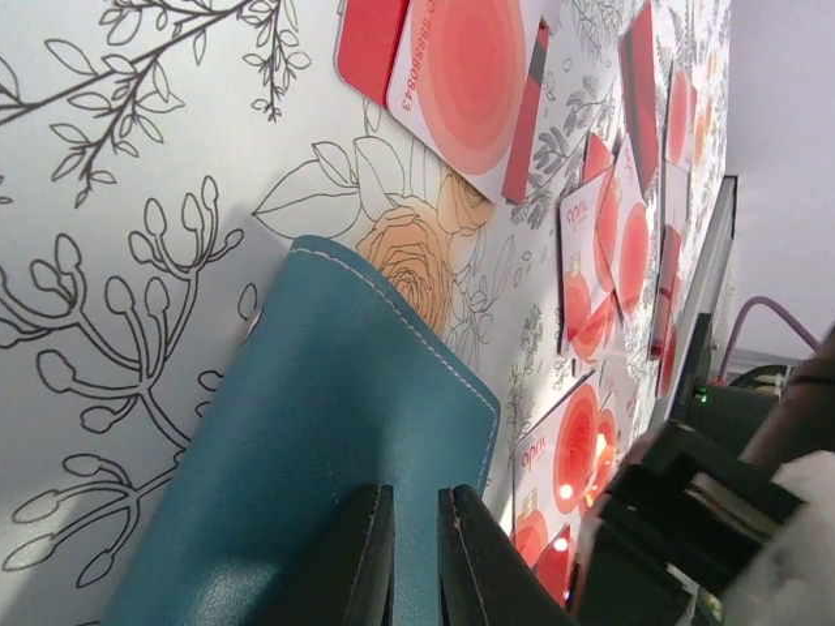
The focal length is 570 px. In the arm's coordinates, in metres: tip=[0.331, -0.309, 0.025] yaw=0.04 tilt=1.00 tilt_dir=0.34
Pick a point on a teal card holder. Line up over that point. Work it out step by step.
Teal card holder: at (333, 391)
Spot straight below the gripper: (396, 508)
Offset right in the image ≈ -0.010 m
Offset up in the image ≈ 0.023 m
Image right, in the arm's axes = (cos(yaw), sin(yaw)) = (cos(0.04), sin(0.04)) = (0.999, 0.040)
Image up, in the arm's axes = (-sin(yaw), cos(yaw)) = (-0.040, 0.999)
Move = offset right * image right + offset up * image up = -0.010 * (0.999, 0.040) + 0.023 * (-0.040, 0.999) = (-0.011, 0.023) m
Goal = tip + move = (0.331, -0.309) + (-0.011, 0.023) = (0.320, -0.286) m
Distance to move = sqrt((-0.011)^2 + 0.023^2) = 0.025 m
Lined up to begin with (within 0.02 m)? 0.025 >= 0.02, so no
